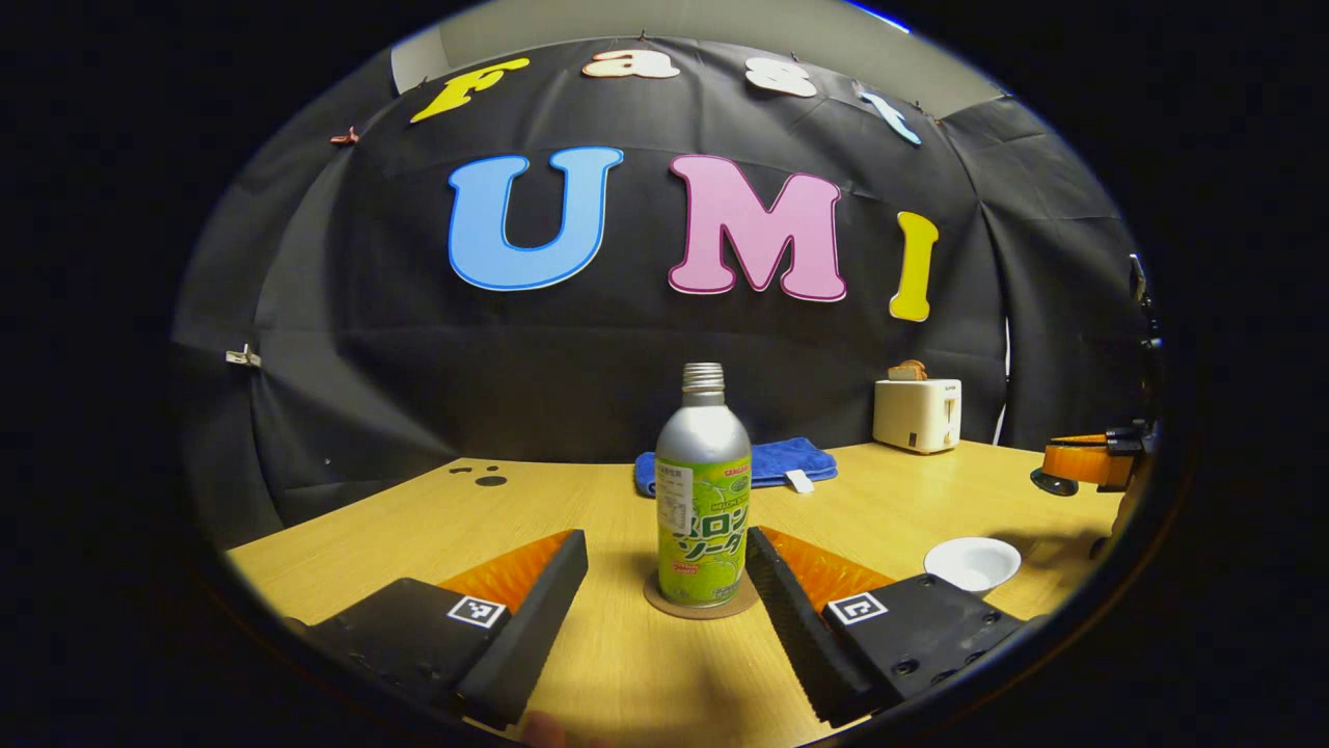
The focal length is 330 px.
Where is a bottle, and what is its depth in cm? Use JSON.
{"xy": [703, 448], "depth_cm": 15.6}
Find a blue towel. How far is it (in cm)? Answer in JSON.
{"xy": [786, 455], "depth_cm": 46.2}
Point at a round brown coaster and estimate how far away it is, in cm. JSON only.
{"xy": [744, 595], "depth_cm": 17.0}
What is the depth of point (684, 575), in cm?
15.9
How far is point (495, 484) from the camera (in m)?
0.392
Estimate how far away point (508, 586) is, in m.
0.085
